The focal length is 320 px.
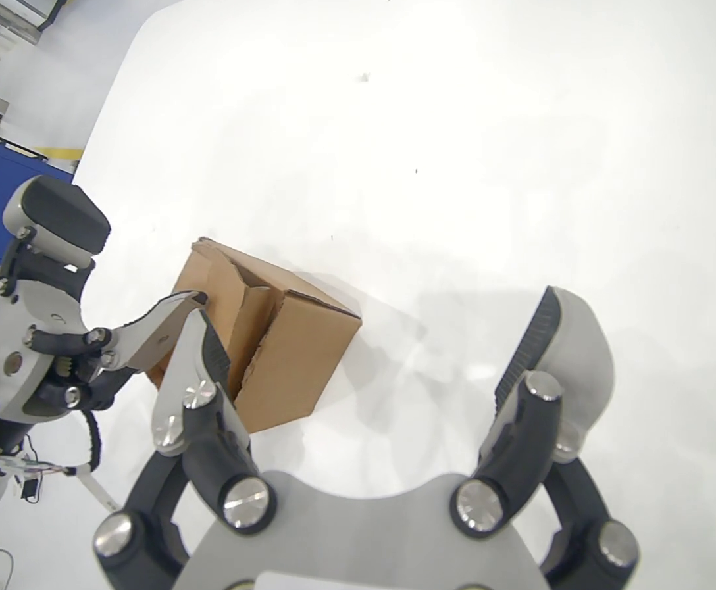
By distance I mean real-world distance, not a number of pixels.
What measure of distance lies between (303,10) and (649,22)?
303mm

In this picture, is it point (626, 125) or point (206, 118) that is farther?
point (206, 118)

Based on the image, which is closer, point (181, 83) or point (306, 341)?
point (306, 341)

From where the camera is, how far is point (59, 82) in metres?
3.218

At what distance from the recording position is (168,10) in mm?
478

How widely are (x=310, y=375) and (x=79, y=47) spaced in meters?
5.141

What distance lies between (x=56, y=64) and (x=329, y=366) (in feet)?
18.873

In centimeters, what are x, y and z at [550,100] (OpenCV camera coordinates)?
(12.0, -12.0, 19.0)

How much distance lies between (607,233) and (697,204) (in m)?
0.043

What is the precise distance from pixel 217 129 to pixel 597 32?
13.42 inches

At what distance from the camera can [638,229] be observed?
158 millimetres

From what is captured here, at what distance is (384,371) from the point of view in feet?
0.666

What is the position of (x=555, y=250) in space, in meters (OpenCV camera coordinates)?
(0.110, -0.025, 0.174)

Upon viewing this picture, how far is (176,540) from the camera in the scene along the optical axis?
69 millimetres

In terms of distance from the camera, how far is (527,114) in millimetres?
194

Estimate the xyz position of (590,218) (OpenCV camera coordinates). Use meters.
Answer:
(0.128, -0.041, 0.169)

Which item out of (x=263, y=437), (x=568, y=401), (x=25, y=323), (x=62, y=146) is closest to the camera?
(x=568, y=401)

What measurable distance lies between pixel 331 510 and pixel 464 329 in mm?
147

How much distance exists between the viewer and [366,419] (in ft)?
0.663

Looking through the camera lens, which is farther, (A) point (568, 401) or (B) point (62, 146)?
(B) point (62, 146)

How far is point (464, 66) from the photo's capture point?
220 millimetres

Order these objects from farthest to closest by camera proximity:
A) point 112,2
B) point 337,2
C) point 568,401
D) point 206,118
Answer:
point 112,2, point 206,118, point 337,2, point 568,401

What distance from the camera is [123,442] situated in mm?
307
